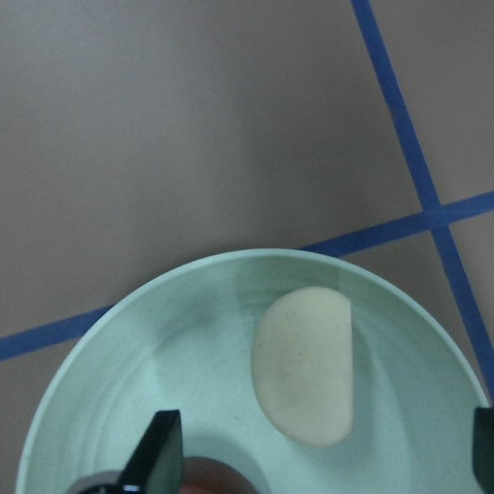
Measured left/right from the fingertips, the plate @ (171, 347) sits 65 mm left.
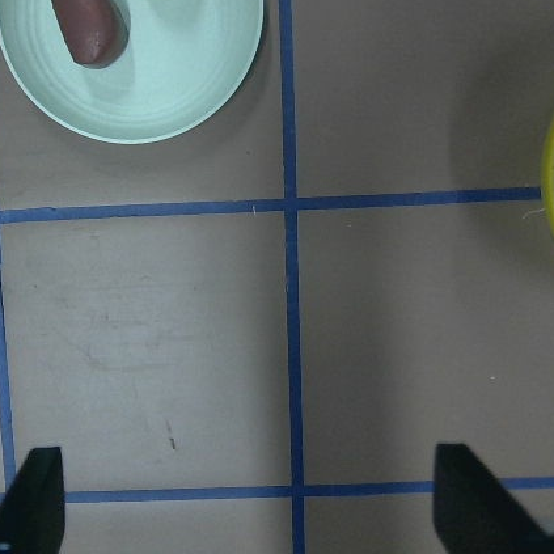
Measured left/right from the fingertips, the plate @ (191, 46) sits 17 mm left.
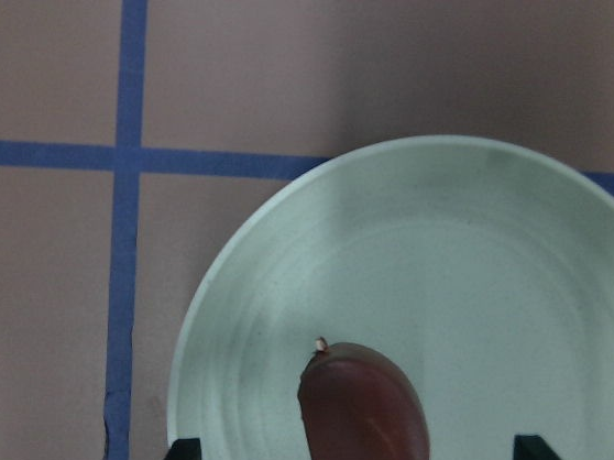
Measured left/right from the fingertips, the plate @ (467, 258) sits 49 mm right.
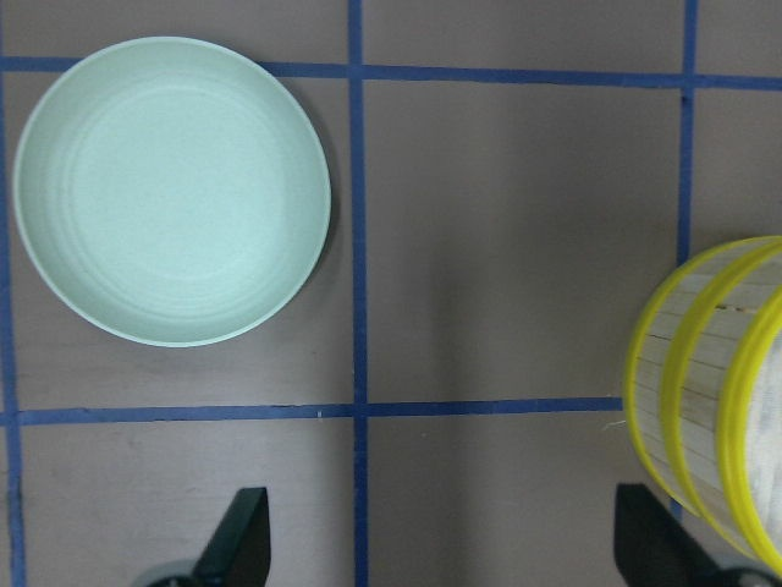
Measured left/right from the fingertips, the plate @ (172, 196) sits 164 mm left.
